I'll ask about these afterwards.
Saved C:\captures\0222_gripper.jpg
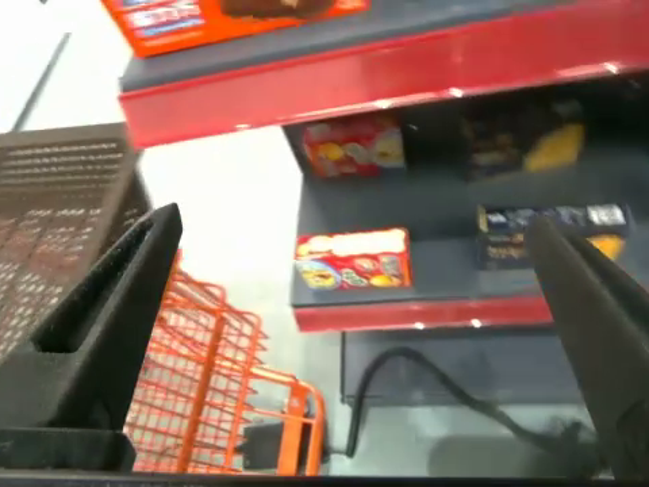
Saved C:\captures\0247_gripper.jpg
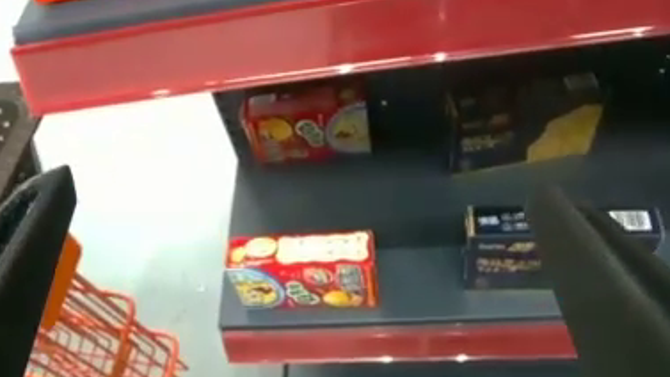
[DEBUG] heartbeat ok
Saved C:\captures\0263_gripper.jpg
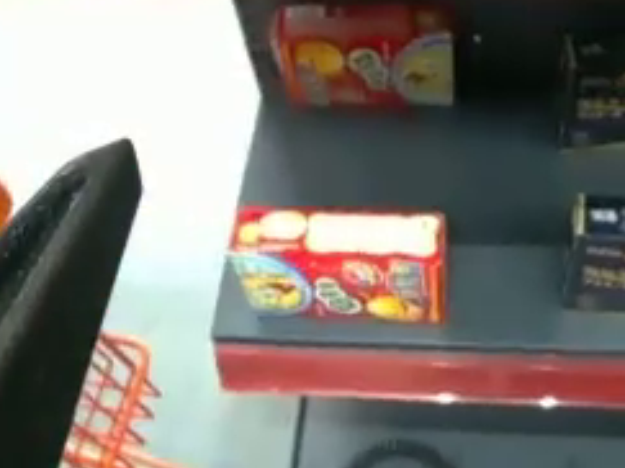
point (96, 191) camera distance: 0.12 m
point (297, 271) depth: 0.65 m
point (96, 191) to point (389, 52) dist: 0.61 m
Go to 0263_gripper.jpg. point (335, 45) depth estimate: 0.71 m
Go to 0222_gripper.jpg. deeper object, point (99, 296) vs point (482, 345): point (482, 345)
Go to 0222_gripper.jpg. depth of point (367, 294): 0.68 m
